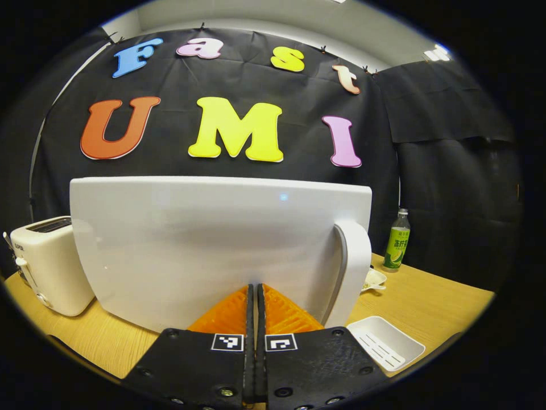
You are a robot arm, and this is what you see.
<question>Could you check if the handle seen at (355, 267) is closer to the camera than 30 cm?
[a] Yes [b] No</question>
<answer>a</answer>
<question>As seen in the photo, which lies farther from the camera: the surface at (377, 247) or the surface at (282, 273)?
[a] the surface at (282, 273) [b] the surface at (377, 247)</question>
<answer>b</answer>
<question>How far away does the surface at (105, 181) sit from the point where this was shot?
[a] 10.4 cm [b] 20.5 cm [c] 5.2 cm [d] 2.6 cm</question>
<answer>a</answer>
